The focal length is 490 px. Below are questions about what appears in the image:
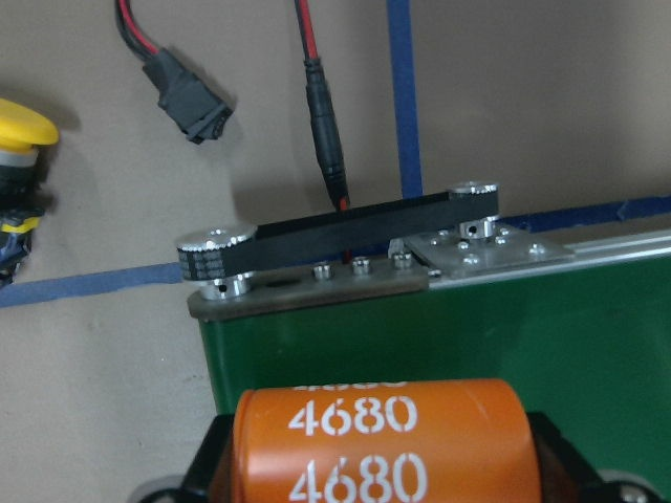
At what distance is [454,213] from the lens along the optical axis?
0.187 metres

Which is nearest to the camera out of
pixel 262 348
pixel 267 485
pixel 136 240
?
pixel 267 485

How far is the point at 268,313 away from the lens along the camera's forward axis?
0.529 feet

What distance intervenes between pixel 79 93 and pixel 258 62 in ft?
0.251

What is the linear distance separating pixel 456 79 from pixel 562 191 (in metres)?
0.077

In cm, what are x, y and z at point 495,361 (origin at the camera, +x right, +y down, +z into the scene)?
(5.7, 3.9, 17.7)

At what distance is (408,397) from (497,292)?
55mm

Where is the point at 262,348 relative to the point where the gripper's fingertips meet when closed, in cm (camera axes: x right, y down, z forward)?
(-3.8, -2.5, 0.4)

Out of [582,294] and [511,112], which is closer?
[582,294]

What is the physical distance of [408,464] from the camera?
0.414 feet

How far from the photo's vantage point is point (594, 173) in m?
0.238

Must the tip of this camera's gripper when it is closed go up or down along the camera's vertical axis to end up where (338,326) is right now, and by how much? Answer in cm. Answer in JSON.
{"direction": "up", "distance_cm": 3.3}

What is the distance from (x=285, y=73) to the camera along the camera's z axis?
0.211 meters

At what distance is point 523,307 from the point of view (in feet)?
0.567

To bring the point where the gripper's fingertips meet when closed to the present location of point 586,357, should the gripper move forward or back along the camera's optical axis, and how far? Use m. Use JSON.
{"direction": "forward", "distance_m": 0.021}

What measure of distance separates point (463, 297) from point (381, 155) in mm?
85

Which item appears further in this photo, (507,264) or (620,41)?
(620,41)

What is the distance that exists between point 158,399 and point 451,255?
6.36 inches

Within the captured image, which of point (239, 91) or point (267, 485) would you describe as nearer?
point (267, 485)

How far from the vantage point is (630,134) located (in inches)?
9.28

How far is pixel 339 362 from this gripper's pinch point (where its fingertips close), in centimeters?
2.5

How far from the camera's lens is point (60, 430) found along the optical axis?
0.241 m

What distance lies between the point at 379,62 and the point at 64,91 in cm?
13.4

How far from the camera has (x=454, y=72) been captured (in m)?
0.219

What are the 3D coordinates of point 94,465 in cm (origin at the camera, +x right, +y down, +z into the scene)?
(-12.4, 10.8, 24.7)

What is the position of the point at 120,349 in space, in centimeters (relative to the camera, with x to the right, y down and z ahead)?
(-10.5, 4.6, 23.4)

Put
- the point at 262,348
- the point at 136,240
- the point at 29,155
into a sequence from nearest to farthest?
1. the point at 262,348
2. the point at 29,155
3. the point at 136,240
